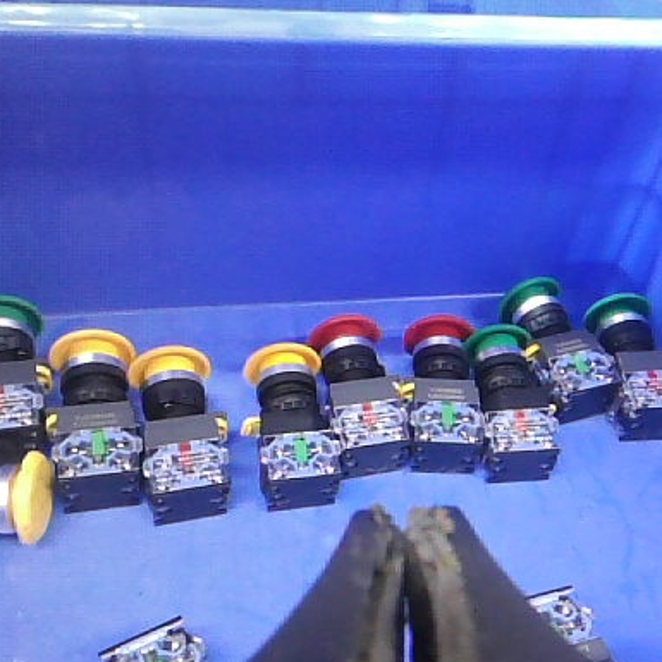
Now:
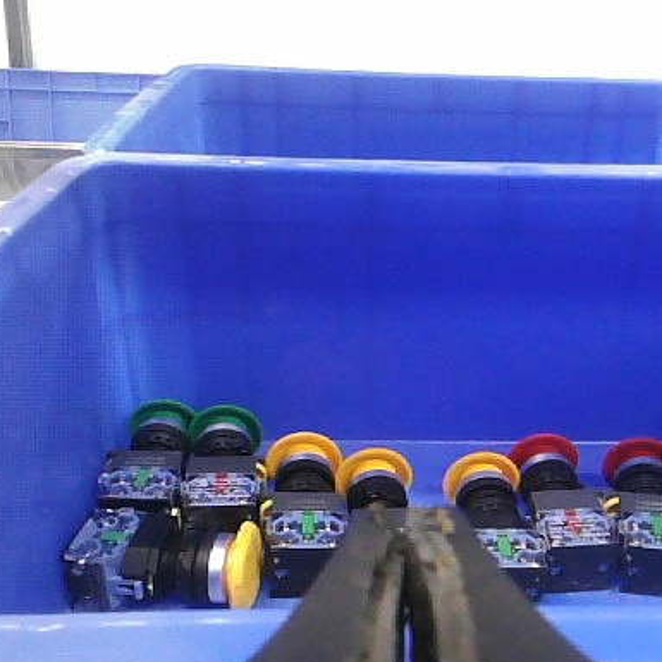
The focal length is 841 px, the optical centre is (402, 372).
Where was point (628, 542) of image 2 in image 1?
[418, 435]
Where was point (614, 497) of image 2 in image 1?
[410, 383]
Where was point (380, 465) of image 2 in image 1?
[177, 363]
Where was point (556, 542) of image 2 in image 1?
[351, 442]
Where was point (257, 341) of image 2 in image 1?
[21, 220]
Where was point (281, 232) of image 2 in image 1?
[29, 105]
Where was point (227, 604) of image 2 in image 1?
[16, 536]
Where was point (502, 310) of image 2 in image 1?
[301, 182]
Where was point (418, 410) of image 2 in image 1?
[217, 278]
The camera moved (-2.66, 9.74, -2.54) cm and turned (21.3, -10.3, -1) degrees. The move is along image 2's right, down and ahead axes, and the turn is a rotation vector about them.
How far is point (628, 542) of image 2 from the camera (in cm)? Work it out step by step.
Same point in image 1: (418, 435)
Lens distortion: small
With the camera's turn undone = (418, 435) rotated by (-21.3, 10.3, 1) degrees = (579, 783)
Parallax in y = 783 - 542 = 241 px
Pixels from centre = 783 - 372 = 411 px
Depth = (focal length × move down - pixels from centre × move ahead) / parallax = (841 × 9.74 - 411 × (-2.54)) / 241 = (8191.34 - (-1043.94)) / 241 = 9235.28 / 241 = 38.3 cm
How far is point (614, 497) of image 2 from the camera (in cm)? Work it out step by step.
Same point in image 1: (410, 383)
Lens distortion: small
With the camera's turn undone = (410, 383) rotated by (-21.3, 10.3, 1) degrees = (569, 719)
Parallax in y = 719 - 497 = 222 px
Pixels from centre = 719 - 372 = 347 px
Depth = (focal length × move down - pixels from centre × move ahead) / parallax = (841 × 9.74 - 347 × (-2.54)) / 222 = (8191.34 - (-881.38)) / 222 = 9072.72 / 222 = 40.9 cm
